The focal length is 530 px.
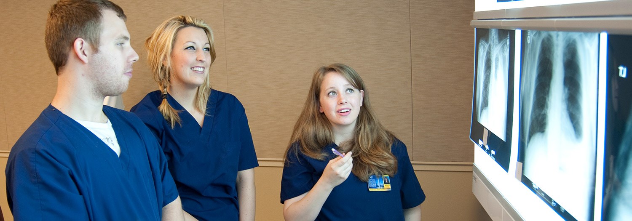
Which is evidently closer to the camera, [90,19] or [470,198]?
[90,19]

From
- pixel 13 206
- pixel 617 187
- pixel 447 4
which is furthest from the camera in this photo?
pixel 447 4

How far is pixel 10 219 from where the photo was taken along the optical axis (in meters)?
4.18

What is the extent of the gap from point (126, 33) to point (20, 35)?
9.47 ft

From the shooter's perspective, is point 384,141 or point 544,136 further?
point 384,141

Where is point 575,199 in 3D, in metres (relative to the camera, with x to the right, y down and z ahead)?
(0.59, 0.20, 1.20)

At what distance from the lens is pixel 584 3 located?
1075 mm

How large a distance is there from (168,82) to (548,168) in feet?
4.64

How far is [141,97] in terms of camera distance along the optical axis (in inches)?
143

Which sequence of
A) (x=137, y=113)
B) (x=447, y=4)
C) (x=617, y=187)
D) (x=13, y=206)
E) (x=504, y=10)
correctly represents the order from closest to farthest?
(x=617, y=187), (x=13, y=206), (x=504, y=10), (x=137, y=113), (x=447, y=4)

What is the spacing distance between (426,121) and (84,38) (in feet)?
7.27

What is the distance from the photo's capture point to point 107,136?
1494 mm

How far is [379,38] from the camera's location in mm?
3199

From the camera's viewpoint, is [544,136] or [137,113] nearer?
[544,136]

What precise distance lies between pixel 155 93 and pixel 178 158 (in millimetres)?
300

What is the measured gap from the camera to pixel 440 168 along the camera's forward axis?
10.4 ft

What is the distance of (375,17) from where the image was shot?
3.19 meters

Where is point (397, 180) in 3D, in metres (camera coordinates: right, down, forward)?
(0.31, 0.26, 1.96)

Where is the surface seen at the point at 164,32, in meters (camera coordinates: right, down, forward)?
(-0.59, -0.30, 2.03)

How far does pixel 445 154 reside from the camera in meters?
3.16

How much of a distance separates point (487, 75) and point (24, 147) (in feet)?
4.91

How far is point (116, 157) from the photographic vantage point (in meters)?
1.46

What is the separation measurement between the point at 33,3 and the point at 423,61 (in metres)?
2.79
